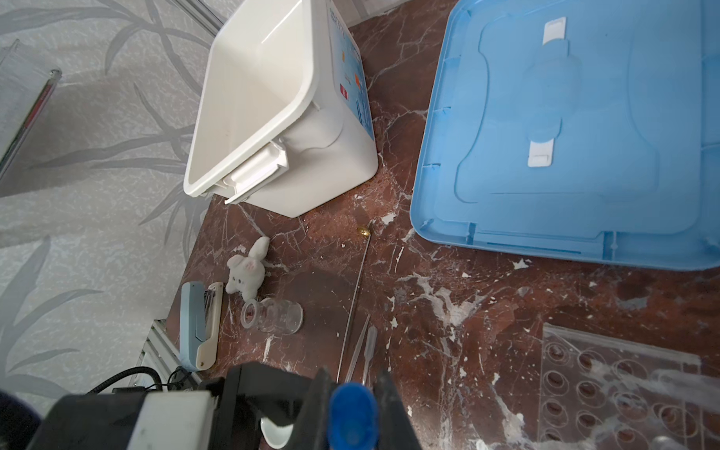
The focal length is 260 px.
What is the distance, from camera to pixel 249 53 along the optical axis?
48.4 centimetres

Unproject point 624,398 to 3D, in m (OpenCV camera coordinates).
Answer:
(0.189, 0.116, 0.197)

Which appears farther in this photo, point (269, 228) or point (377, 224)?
point (269, 228)

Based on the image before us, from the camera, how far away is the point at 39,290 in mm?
510

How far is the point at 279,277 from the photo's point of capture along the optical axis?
446mm

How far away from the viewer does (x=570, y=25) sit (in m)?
0.295

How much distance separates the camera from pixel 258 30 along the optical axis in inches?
18.16

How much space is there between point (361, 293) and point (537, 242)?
19.9cm

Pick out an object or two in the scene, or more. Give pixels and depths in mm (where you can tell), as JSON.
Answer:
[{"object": "small white dish", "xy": [275, 435]}, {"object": "small clear jar", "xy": [273, 315]}, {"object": "thin rod", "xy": [353, 300], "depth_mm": 345}]

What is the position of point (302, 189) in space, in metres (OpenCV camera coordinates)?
(-0.084, -0.047, 0.379)

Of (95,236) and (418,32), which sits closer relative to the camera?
(418,32)

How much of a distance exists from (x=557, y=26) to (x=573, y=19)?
0.51 inches

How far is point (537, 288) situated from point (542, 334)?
0.122ft

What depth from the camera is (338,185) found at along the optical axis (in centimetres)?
38.9

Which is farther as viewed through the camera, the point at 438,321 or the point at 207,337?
the point at 207,337

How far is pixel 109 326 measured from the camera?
1.977 feet

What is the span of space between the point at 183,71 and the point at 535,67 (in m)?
0.765

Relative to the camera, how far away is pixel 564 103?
27.4cm
